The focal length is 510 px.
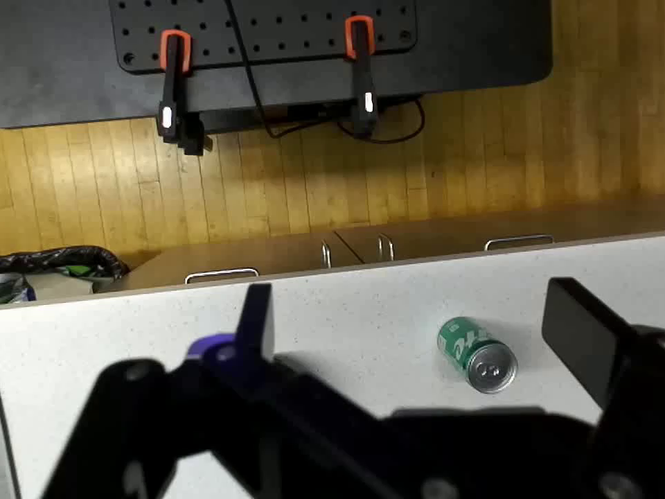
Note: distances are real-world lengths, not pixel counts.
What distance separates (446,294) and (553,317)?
48.0 centimetres

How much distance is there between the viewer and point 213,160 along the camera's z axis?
4.634 ft

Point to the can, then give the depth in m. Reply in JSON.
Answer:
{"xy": [470, 353], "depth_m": 0.542}

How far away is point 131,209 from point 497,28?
3.749 feet

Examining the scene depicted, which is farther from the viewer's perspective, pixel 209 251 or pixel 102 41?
pixel 209 251

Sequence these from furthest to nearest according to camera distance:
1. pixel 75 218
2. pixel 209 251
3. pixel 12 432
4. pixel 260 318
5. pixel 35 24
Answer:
pixel 75 218 → pixel 209 251 → pixel 12 432 → pixel 35 24 → pixel 260 318

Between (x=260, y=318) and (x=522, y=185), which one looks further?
(x=522, y=185)

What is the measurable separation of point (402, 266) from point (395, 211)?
86.3 cm

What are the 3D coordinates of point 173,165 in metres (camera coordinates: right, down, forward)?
(-0.445, -0.234, 1.406)

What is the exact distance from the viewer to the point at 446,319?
63.6cm

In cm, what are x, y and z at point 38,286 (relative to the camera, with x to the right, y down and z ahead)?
(-56.8, 7.2, 96.2)

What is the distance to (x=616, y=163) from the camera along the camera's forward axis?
150.3cm

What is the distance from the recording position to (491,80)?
1.830 ft

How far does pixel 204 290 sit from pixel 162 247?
897 mm

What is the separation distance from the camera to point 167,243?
1.429 m

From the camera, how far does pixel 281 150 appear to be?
1.423m

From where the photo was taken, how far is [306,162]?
56.40 inches

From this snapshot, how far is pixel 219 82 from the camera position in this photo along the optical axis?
524 millimetres
